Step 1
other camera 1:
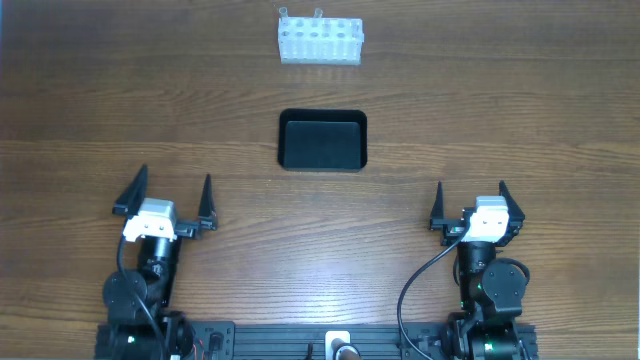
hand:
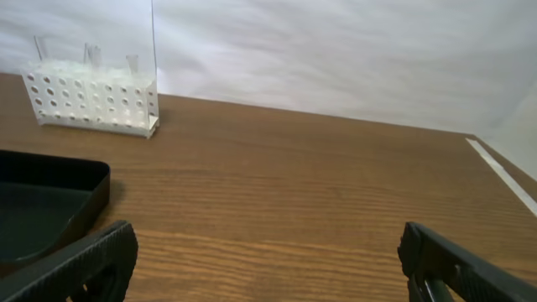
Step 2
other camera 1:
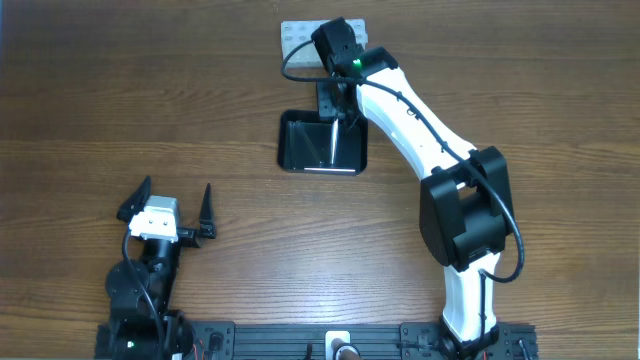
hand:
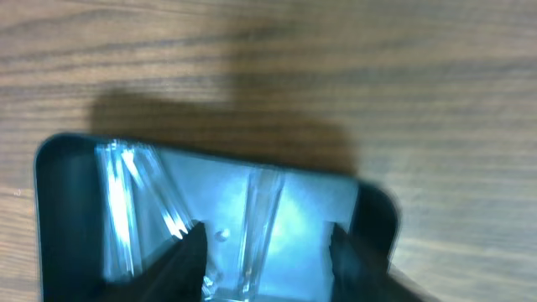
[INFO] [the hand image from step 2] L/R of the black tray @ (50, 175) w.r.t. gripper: Left.
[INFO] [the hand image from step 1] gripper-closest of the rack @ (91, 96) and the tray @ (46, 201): The tray.
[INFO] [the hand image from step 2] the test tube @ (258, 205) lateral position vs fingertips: Left: 0.5 inches.
